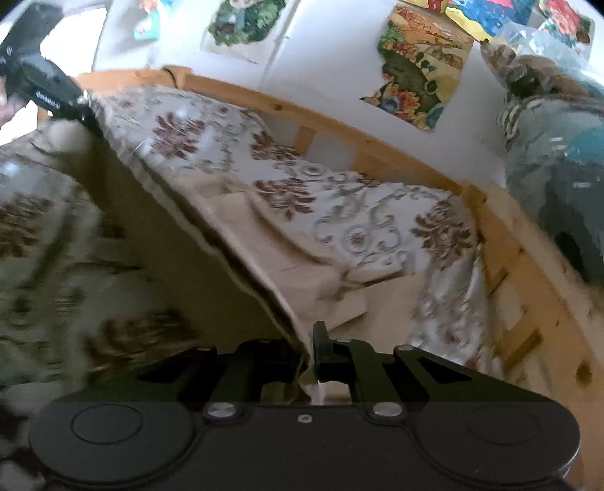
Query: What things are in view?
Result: A patterned sheet, beige fabric, a wooden frame, colorful pictures on the wall, a stuffed bag and two grippers are in view.
Query: What's the depth to point x=356, y=220? Use a full sentence.
Result: In this image, the depth of point x=356, y=220 is roughly 0.613 meters.
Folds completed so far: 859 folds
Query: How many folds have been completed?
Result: 859 folds
Query: In this picture, how far from the camera is point x=404, y=226? Use a full sentence.
Result: Point x=404, y=226 lies at roughly 0.589 meters from the camera.
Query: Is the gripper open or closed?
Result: The gripper looks nearly closed, with only a narrow gap between its fingers.
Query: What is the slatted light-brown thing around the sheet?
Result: It is a wooden frame, like the rails of a bed or crib.
Query: Say the depth of the floral bed cover seen at x=359, y=211. Use a full sentence.
Result: In camera coordinates, the floral bed cover seen at x=359, y=211 has a depth of 0.633 meters.
